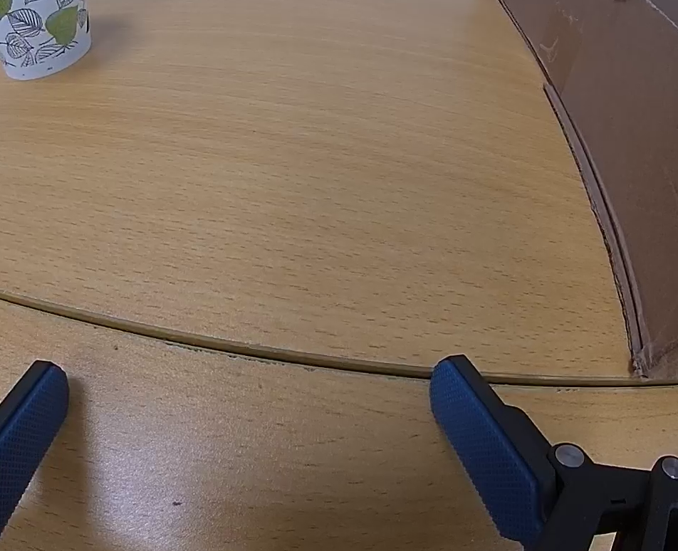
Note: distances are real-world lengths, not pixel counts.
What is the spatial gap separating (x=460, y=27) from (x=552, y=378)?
22.2cm

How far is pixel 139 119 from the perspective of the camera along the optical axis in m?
0.158

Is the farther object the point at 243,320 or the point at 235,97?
the point at 235,97

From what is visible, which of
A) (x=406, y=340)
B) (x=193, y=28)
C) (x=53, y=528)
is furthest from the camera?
(x=193, y=28)

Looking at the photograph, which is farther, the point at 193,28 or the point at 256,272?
the point at 193,28

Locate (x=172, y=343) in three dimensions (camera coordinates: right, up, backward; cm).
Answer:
(-4.6, -2.0, -11.5)

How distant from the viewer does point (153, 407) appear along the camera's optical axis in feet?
0.344

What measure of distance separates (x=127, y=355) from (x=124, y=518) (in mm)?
46

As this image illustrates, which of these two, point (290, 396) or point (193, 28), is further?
point (193, 28)

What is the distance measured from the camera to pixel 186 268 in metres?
0.127

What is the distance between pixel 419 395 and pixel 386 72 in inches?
6.05

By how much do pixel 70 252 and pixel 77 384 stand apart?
0.150 feet

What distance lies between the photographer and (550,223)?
16.2cm

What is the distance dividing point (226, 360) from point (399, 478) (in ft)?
0.187

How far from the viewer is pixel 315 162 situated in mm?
158

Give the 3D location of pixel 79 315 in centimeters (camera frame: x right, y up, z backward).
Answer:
(-7.6, -1.3, -11.3)

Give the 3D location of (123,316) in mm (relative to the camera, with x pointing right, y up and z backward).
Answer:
(-62, -13, -116)

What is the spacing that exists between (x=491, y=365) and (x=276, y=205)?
0.286ft

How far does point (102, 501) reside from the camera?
89 millimetres

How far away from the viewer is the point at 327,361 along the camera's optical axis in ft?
0.395

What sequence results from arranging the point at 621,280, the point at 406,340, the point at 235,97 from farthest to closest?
the point at 235,97, the point at 621,280, the point at 406,340

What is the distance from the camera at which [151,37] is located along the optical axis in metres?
0.193

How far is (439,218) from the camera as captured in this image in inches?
6.04
